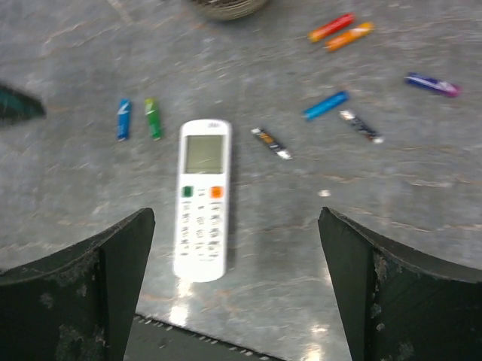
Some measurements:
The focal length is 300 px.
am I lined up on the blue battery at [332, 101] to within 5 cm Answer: no
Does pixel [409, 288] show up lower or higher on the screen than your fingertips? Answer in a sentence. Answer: Pixel [409, 288] is lower in the image.
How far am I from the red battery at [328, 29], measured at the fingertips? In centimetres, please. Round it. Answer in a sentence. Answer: The separation between the fingertips and the red battery at [328, 29] measures 22 cm.
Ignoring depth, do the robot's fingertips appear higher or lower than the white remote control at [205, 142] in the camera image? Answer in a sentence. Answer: In the camera image, the robot's fingertips appear lower than the white remote control at [205, 142].
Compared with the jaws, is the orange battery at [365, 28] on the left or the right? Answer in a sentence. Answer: Compared with the jaws, the orange battery at [365, 28] is off to the right.
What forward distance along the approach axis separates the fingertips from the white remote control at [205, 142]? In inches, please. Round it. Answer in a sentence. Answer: The forward offset of the white remote control at [205, 142] from the gripper's fingertips along the gripper's axis is 5 in.
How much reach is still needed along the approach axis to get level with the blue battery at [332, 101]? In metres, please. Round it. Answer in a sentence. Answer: To be level with the blue battery at [332, 101], the gripper must still advance 0.14 m.
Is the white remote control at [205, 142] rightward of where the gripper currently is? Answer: no
